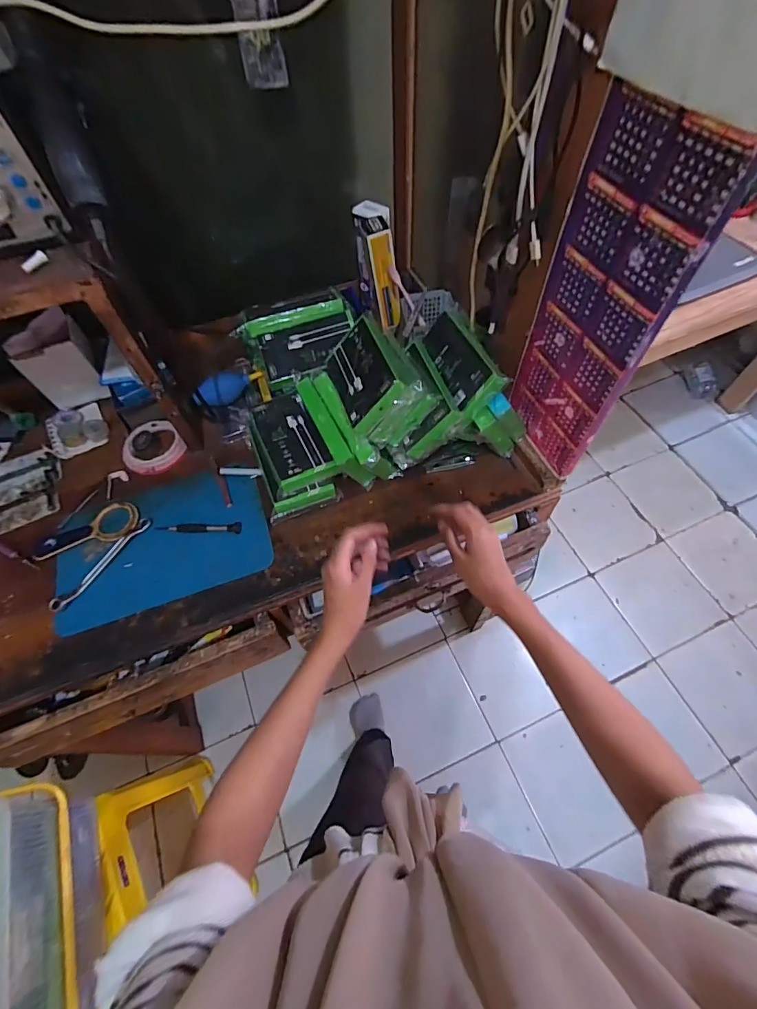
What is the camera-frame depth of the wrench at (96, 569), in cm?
60.5
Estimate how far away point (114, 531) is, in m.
0.638
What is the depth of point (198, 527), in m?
0.623
